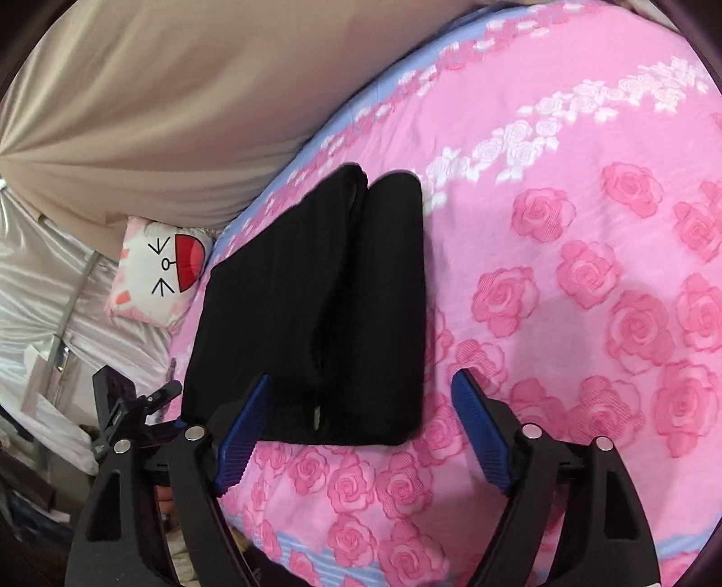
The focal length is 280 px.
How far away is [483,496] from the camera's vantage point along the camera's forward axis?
3.26 inches

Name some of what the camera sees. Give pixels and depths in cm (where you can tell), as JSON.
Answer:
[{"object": "pants", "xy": [316, 307], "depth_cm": 14.2}, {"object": "cartoon-face pillow", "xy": [163, 267], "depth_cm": 71.5}, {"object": "beige curtain", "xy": [158, 113]}]

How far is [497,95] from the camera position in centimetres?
17.9

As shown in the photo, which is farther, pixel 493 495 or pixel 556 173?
pixel 556 173

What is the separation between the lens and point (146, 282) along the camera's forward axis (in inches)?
27.34

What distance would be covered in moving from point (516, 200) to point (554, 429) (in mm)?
118

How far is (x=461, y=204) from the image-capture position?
0.16 metres

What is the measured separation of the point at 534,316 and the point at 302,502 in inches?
6.62

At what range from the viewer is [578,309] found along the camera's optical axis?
0.09m

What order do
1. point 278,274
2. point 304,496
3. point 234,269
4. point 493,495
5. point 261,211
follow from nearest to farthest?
1. point 493,495
2. point 304,496
3. point 278,274
4. point 234,269
5. point 261,211

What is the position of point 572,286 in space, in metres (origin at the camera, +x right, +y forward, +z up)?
(0.089, 0.094, 0.007)

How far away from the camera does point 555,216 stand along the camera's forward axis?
0.11 meters

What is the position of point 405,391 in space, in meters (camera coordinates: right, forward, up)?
(0.018, 0.115, -0.038)

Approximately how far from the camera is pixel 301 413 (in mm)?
139

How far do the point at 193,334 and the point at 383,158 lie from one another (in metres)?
0.57

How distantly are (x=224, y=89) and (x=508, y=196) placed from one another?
500 mm

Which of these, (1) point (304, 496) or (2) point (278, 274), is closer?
(1) point (304, 496)

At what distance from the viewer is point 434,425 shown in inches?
4.52
